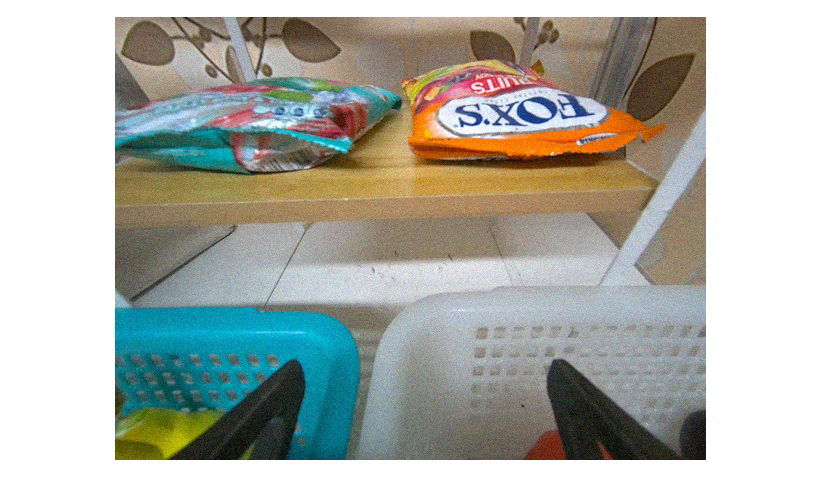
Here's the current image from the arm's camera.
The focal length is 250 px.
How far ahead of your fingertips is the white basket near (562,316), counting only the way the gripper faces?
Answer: 41 millimetres
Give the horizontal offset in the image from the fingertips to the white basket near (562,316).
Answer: 77 millimetres right
